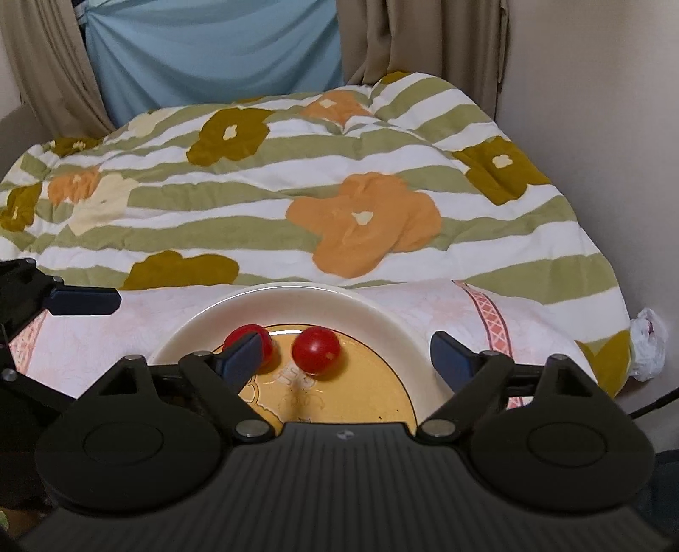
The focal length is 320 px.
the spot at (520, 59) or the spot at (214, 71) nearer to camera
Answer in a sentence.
In this photo, of the spot at (520, 59) and the spot at (214, 71), the one closer to the camera is the spot at (520, 59).
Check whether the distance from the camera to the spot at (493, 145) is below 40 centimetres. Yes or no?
no
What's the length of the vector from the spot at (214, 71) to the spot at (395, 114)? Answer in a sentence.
The 3D distance between the spot at (214, 71) and the spot at (395, 114) comes to 83.1 centimetres.
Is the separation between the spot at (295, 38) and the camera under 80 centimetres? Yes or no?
no
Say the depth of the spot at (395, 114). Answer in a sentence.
The distance between the lens and the spot at (395, 114) is 86.2 centimetres.
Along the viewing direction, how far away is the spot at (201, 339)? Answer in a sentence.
The z-distance from the camera to the spot at (201, 339) is 20.2 centimetres.
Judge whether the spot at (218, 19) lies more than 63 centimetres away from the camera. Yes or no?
yes
